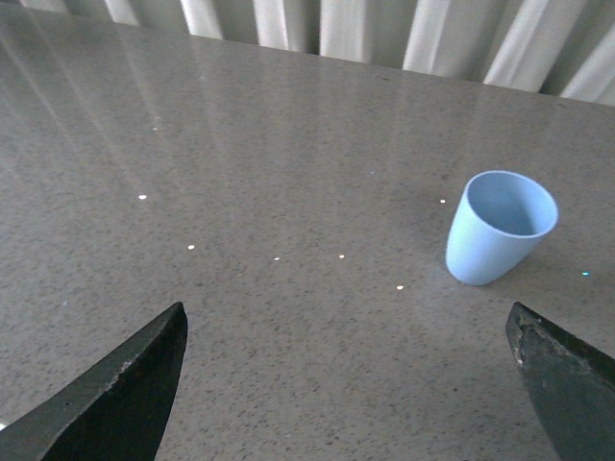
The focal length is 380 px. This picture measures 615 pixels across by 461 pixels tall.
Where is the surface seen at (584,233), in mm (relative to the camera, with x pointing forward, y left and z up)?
(434, -317, 2)

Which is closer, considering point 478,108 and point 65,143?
point 65,143

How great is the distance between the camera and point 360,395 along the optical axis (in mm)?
328

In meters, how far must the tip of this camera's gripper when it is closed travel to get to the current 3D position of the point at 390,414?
0.259

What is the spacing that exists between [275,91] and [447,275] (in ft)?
1.327

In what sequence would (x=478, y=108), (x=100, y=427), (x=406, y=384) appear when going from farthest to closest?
(x=478, y=108) > (x=406, y=384) > (x=100, y=427)

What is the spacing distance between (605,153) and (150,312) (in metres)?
0.613

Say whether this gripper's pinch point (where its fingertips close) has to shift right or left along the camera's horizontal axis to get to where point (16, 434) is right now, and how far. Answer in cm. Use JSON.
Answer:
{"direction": "left", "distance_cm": 5.4}

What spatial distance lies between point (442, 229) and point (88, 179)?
17.79 inches

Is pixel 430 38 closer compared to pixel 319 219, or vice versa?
pixel 319 219

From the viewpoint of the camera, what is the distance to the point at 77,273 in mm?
408

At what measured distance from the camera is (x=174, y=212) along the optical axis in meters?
0.460

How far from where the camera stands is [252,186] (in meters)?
0.486

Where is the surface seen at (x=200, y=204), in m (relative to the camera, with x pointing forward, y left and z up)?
(0.469, 0.130, 0.039)

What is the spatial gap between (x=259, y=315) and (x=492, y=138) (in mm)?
413

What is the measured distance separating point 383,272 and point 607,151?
1.269ft

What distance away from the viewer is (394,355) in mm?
350

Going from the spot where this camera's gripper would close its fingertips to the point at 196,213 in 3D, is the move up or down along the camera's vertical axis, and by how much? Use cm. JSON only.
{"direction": "up", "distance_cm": 4.8}

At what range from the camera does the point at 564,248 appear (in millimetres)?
422

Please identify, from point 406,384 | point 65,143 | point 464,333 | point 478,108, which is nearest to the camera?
point 406,384

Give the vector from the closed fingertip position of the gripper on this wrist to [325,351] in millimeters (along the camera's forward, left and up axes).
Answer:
(251, -8, -86)

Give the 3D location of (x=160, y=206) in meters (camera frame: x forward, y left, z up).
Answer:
(0.467, 0.178, 0.036)

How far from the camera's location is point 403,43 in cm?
64.3

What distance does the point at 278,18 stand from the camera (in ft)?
2.154

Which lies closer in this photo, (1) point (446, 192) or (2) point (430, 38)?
(1) point (446, 192)

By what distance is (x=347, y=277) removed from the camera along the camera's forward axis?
40.1 centimetres
